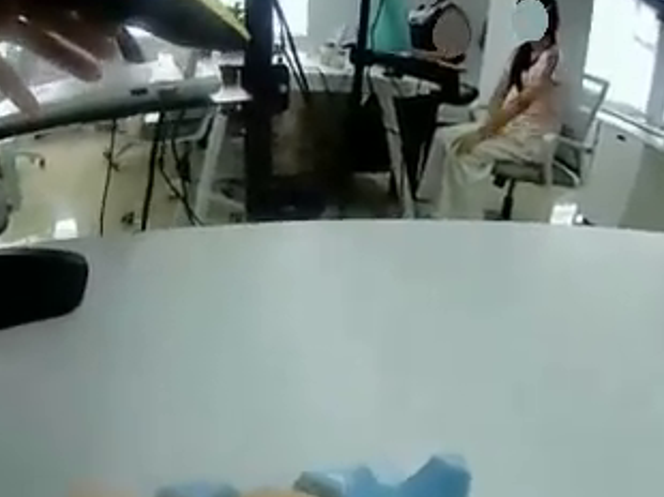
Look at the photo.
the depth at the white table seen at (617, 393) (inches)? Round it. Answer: Somewhere near 9 in.
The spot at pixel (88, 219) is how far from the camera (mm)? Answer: About 1973 mm.
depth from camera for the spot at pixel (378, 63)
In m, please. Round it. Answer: 1.48 m.
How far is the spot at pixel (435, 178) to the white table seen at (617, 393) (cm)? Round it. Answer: Roughly 179 cm in a straight line.
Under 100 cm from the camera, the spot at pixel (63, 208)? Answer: no
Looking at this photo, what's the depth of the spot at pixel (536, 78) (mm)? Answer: Its depth is about 1653 mm.
